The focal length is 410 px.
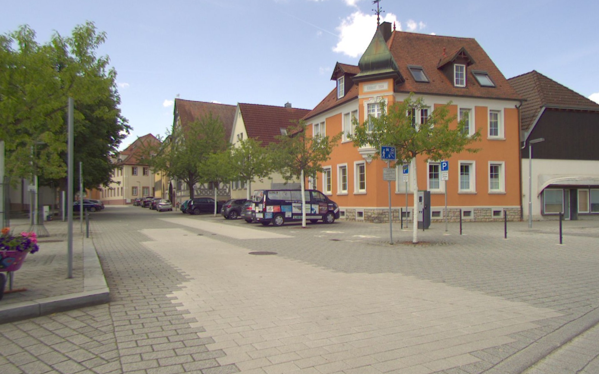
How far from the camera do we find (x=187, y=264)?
8639mm

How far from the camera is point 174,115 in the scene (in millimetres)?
57393

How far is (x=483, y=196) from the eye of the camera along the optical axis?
26.1 m

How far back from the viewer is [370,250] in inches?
456

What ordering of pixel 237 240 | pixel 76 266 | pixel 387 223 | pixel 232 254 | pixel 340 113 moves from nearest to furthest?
pixel 76 266 → pixel 232 254 → pixel 237 240 → pixel 387 223 → pixel 340 113

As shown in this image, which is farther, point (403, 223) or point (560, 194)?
point (560, 194)

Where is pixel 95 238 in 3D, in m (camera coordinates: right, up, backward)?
(-7.35, -1.79, -14.45)

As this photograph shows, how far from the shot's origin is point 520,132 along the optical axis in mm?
27005

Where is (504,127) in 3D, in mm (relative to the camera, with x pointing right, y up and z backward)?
(13083, 3639, -26784)

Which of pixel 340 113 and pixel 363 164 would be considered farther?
pixel 340 113

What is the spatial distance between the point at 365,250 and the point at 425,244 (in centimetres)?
260

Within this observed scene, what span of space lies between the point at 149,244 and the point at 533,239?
42.4ft

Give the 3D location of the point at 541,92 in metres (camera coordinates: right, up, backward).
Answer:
(16.32, 6.12, -28.44)

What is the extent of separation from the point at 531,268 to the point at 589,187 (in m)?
24.5

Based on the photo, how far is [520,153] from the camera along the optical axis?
26982 mm

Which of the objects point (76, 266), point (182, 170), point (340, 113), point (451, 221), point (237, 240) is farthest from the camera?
point (182, 170)

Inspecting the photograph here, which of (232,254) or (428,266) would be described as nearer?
(428,266)

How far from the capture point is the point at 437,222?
24052mm

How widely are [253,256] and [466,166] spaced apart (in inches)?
781

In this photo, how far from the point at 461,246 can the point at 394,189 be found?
11.9m

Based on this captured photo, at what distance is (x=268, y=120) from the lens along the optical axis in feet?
152

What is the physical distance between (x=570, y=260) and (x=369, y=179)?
15398mm

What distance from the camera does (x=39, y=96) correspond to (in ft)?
26.6
